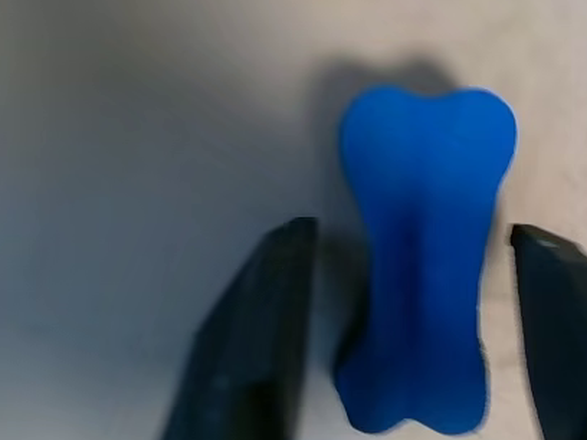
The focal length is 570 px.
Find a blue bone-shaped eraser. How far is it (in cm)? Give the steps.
Location: (425, 160)
Edges: (422, 421), (428, 98)
Apparent size = √((428 - 422)² + (421 - 98)²) = 323 px
Physical size ≈ 6.3 cm
Distance = focal length × physical size / apparent size = 570 × 6.3 / 323 = 11.1 cm
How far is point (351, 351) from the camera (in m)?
0.118
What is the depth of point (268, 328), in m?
0.081
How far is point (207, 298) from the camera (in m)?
0.116
